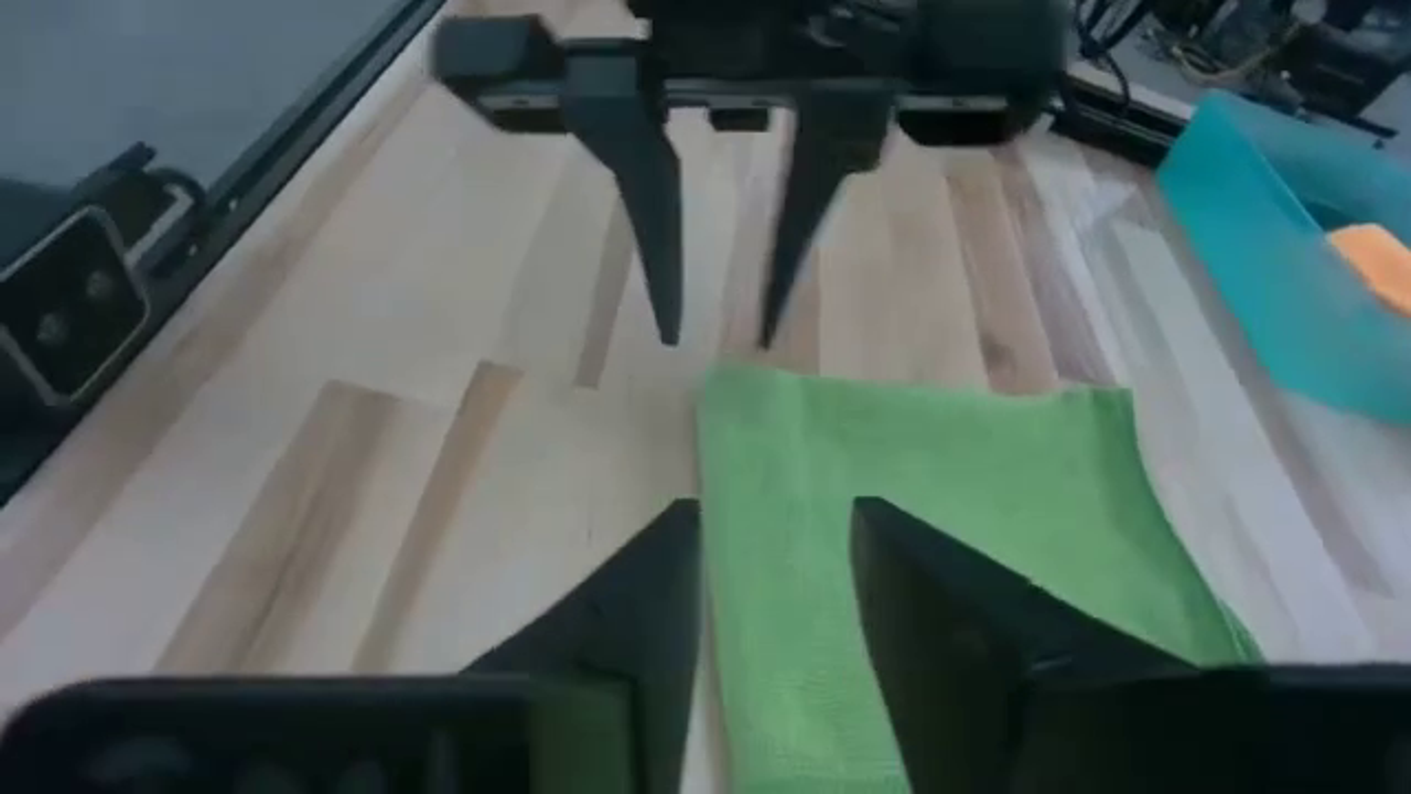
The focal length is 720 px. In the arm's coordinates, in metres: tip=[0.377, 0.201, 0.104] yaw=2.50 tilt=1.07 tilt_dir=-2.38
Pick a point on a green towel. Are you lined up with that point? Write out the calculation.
Green towel: at (1010, 470)
Spot straight below the gripper: (614, 730)
Offset right in the picture ≈ 0.167 m
Offset up in the picture ≈ 0.121 m
Picture right, in the arm's axes = (cos(yaw), sin(yaw)) = (cos(2.50), sin(2.50)) = (-0.801, 0.598)
Picture up, in the arm's axes = (-sin(yaw), cos(yaw)) = (-0.598, -0.801)
Move = offset right × picture right + offset up × picture up = 0.167 × (-0.801, 0.598) + 0.121 × (-0.598, -0.801) = (-0.206, 0.003) m
Goal = tip + move = (0.377, 0.201) + (-0.206, 0.003) = (0.171, 0.204) m
Length of the move = √((-0.206)² + 0.003²) = 0.206 m
Lined up (within 0.02 m)? 0.206 ≥ 0.02, so no
